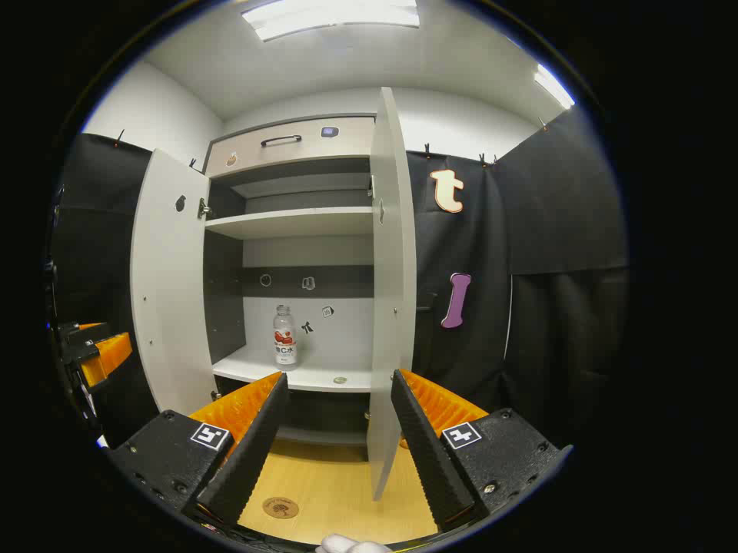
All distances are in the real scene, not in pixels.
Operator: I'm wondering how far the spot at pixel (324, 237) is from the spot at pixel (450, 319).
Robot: About 72.6 centimeters.
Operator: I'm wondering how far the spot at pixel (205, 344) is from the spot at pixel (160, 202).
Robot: About 45.5 centimeters.
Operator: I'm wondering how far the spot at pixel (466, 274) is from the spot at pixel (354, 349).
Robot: About 67.6 centimeters.
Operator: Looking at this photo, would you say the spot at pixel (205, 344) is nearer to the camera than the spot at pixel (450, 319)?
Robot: Yes.
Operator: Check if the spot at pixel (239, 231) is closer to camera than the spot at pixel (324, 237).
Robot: Yes.
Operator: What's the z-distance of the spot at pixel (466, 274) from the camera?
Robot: About 106.6 centimeters.
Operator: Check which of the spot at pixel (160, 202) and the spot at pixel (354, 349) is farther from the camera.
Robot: The spot at pixel (354, 349).
